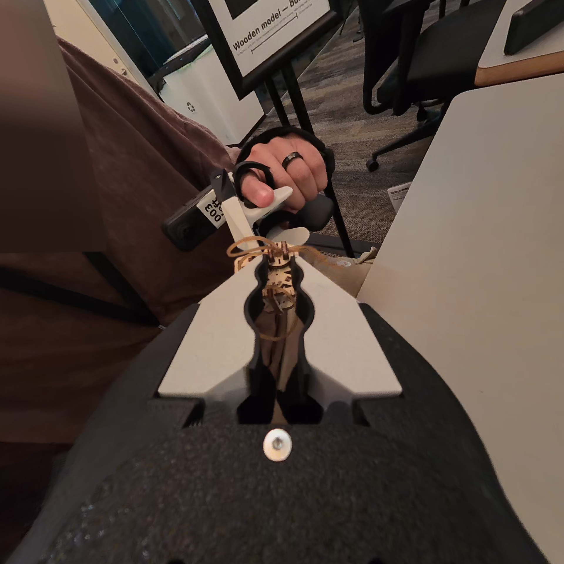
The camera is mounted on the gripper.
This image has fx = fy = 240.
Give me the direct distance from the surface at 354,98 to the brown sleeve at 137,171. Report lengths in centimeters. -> 230.7 cm
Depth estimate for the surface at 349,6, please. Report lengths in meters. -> 3.109 m
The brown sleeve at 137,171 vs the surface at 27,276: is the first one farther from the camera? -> yes
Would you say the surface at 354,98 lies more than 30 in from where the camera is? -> yes
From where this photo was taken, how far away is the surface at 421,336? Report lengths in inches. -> 11.2 in
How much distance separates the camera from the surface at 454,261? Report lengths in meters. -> 0.315 m
